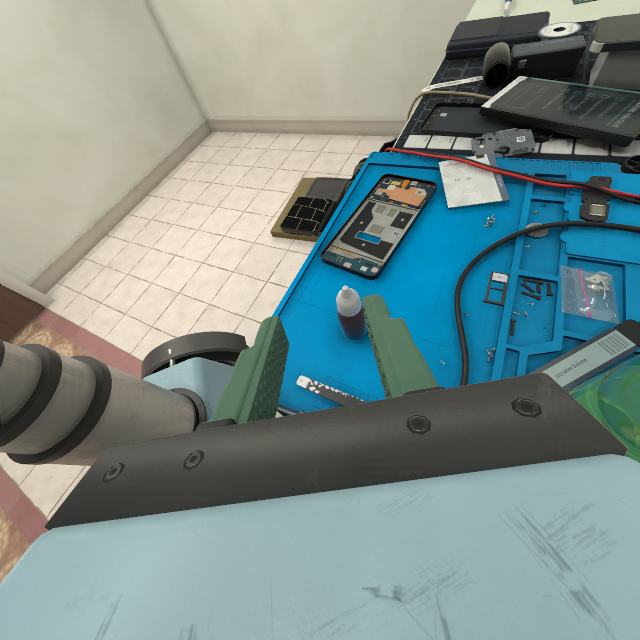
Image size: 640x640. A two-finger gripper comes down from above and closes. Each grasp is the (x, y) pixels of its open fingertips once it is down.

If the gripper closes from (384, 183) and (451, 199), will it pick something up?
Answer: No

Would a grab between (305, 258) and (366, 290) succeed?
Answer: No

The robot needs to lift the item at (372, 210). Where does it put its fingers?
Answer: [[351, 212], [414, 234]]

